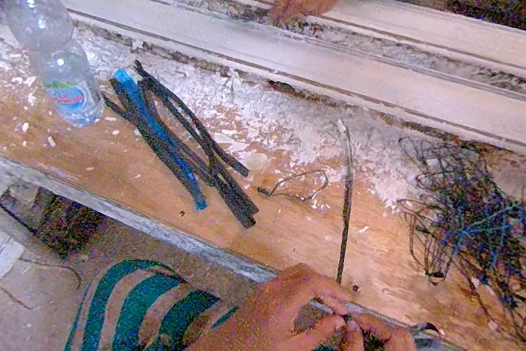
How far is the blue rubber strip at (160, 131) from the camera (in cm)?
50.0
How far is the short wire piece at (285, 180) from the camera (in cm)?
45.9
